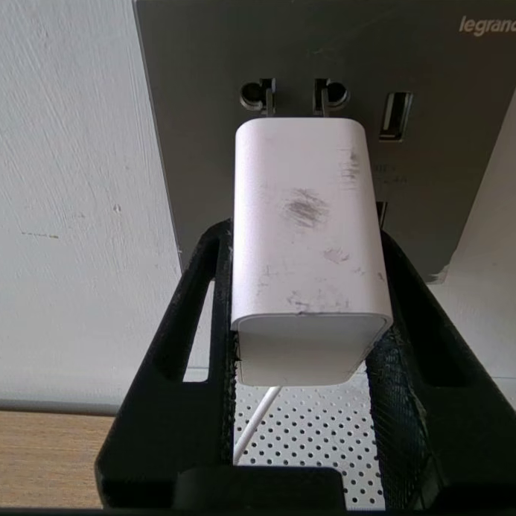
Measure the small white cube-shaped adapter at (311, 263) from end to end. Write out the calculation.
Physical size ≈ 5.9 cm
Edges: (311, 118), (311, 384)
Apparent size = 384 - 118 = 266 px
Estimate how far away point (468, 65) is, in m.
0.109
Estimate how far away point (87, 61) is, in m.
0.126
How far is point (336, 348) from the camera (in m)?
0.093
